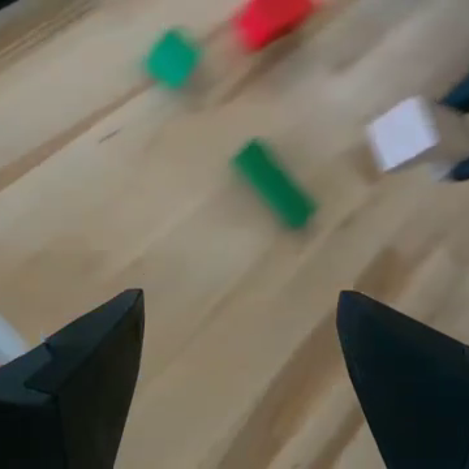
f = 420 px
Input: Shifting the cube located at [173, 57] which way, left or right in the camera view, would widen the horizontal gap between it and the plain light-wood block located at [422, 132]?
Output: left
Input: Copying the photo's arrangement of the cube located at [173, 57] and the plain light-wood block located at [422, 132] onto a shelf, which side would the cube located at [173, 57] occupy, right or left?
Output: left
